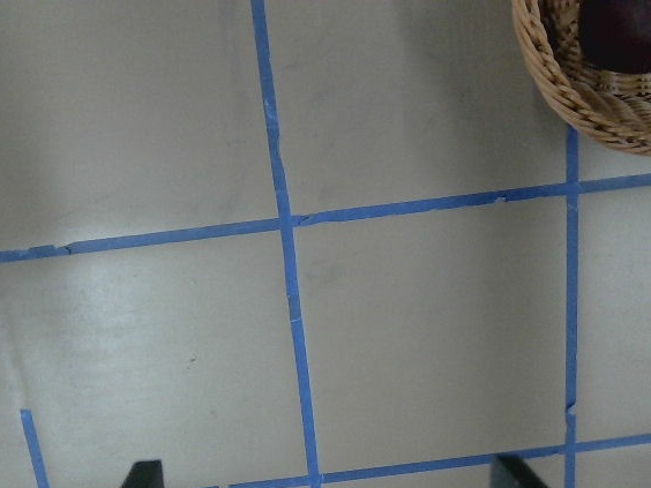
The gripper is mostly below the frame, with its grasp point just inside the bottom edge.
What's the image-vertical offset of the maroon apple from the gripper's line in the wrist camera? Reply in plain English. For the arm to point straight at the maroon apple, its up/down shift in the gripper's own frame is 7.9 inches up.
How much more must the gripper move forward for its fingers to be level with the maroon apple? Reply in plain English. Depth-wise, along the approach, the maroon apple lies in front of the fingers by 8.6 inches.
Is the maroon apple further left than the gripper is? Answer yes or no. No
